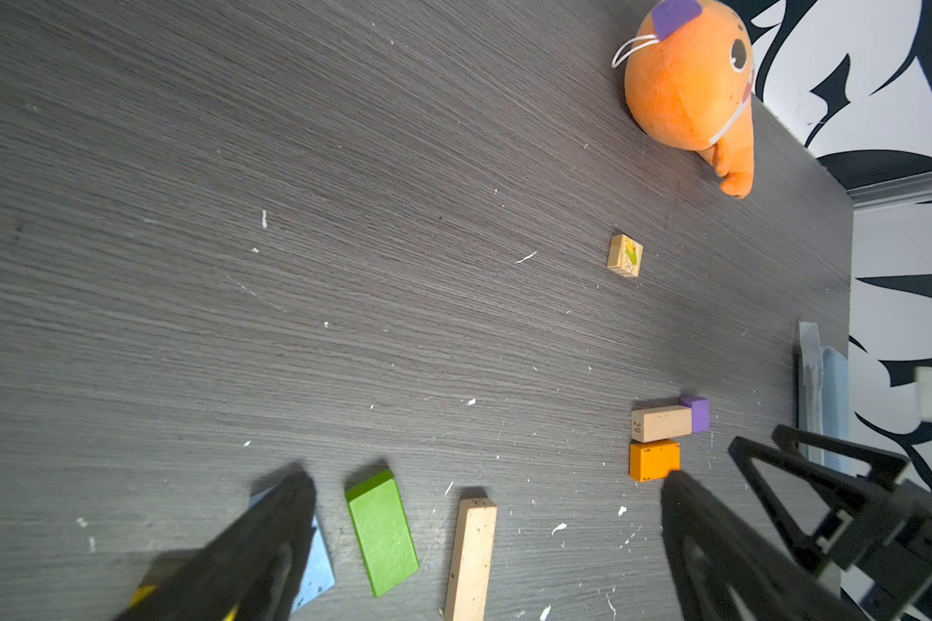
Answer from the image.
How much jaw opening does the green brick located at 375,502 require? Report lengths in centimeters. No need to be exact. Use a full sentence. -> To grasp the green brick located at 375,502, the gripper must open about 3 centimeters.
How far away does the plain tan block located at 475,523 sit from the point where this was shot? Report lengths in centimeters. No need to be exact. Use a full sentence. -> From the viewpoint of this photo, the plain tan block located at 475,523 is 25 centimeters away.
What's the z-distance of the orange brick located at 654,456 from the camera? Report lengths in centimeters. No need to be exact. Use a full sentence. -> The range from the camera to the orange brick located at 654,456 is 34 centimeters.
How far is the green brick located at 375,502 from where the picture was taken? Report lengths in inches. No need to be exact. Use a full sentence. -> From where the picture was taken, the green brick located at 375,502 is about 9 inches away.
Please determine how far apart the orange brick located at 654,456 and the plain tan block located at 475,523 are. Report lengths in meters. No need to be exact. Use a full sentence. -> A straight line from the orange brick located at 654,456 to the plain tan block located at 475,523 would be 0.19 meters long.
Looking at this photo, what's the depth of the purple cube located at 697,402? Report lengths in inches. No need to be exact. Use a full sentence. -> From the lens, the purple cube located at 697,402 is about 15 inches away.
